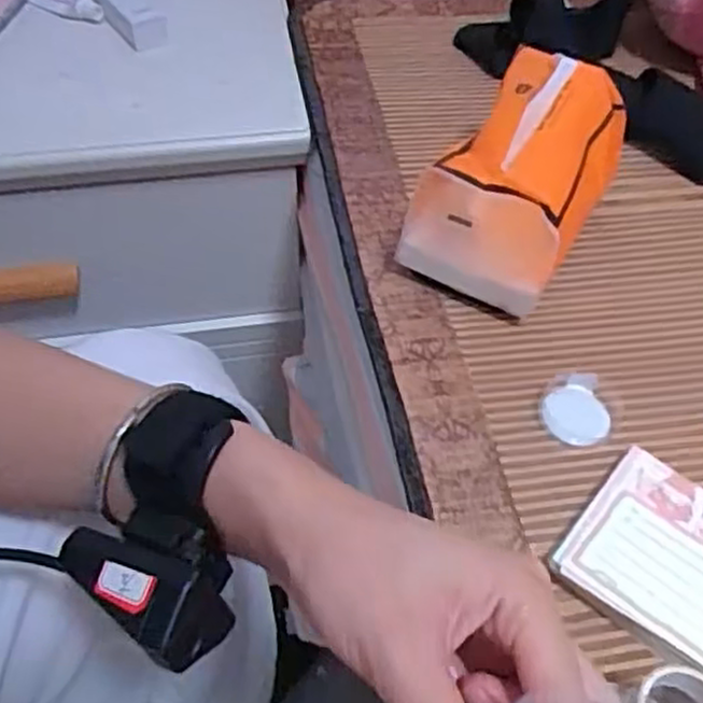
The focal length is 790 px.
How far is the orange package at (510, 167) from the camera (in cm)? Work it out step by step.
Opposite edges: (591, 64), (452, 291)
True span ~ 16.1 cm
Span in the image = sqrt((591 - 452)**2 + (291 - 64)**2) = 266 px
Distance = focal length * true span / span in the image = 790 * 16.1 / 266 = 47.8 cm
